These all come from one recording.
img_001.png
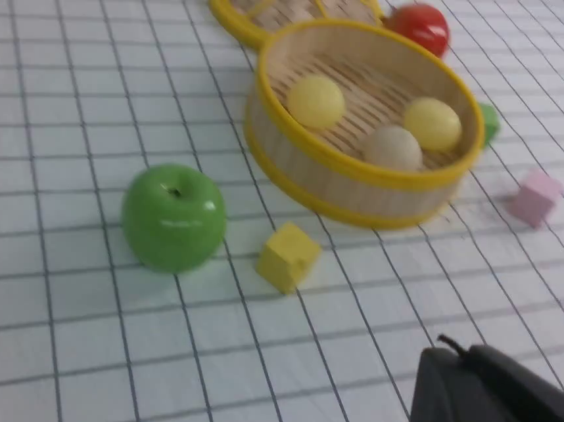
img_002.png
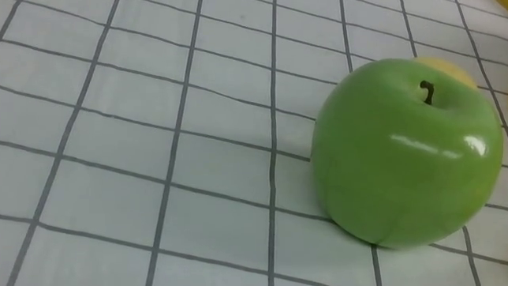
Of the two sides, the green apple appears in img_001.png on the left.
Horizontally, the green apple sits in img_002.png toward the right.
